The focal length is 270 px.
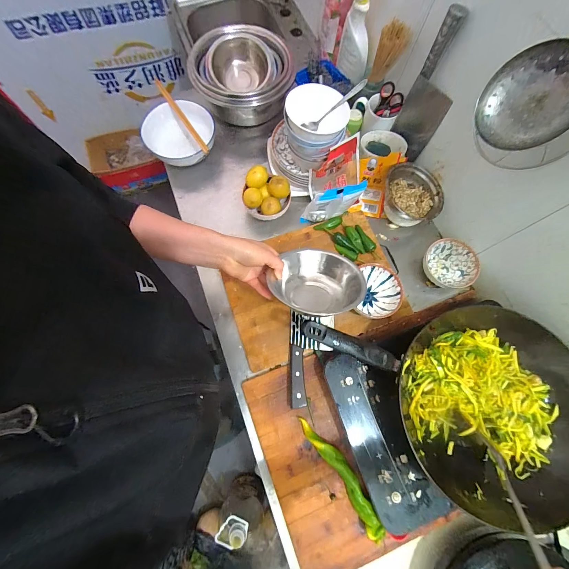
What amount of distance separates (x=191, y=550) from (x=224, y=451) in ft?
1.133

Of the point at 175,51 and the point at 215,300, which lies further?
the point at 175,51

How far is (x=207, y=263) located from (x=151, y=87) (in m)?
1.356

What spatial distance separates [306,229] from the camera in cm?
65.8

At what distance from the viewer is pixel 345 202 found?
0.598 m

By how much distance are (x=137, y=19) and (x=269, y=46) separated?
0.738 metres

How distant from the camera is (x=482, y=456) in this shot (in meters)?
0.470

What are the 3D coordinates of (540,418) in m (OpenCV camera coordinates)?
(0.439, 0.230, 0.465)

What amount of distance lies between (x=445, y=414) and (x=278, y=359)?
0.322 meters

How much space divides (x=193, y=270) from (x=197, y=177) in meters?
0.307

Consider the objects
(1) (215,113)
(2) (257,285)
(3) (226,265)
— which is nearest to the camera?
(3) (226,265)

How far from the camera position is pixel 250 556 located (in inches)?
41.48

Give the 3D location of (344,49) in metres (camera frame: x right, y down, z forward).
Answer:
(0.156, -0.612, 0.706)

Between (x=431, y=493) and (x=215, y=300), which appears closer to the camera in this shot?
(x=431, y=493)

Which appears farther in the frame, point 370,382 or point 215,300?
point 215,300

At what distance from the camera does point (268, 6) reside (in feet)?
3.244

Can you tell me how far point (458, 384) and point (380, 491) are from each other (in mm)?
228

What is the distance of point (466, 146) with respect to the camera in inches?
21.97

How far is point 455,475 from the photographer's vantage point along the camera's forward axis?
0.447m

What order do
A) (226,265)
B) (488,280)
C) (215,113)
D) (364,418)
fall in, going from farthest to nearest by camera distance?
(215,113), (488,280), (364,418), (226,265)

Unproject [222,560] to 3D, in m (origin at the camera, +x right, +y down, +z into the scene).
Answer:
(-0.238, 1.066, 1.048)

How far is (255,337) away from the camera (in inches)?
22.88

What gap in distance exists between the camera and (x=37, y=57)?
41.09 inches
